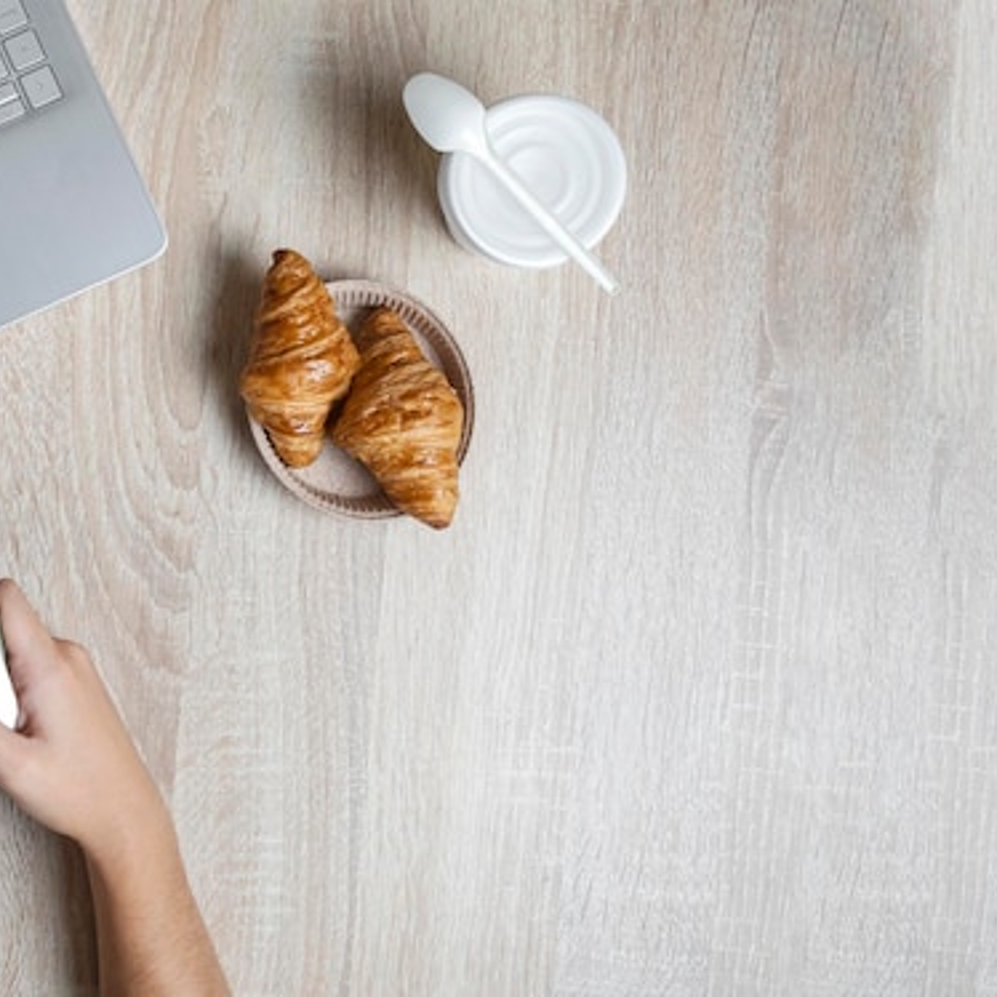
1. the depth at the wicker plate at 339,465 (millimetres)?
Approximately 1183 millimeters
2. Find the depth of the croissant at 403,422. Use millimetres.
Approximately 1127 millimeters
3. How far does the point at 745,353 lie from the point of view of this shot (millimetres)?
Approximately 1192 millimeters
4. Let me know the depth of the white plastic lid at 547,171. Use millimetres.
Approximately 1157 millimeters
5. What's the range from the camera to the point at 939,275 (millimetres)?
Approximately 1195 millimeters
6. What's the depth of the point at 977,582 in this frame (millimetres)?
Approximately 1196 millimeters
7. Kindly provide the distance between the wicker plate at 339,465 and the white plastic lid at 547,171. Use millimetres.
Approximately 174 millimeters
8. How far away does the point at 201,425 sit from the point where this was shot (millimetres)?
Approximately 1186 millimeters
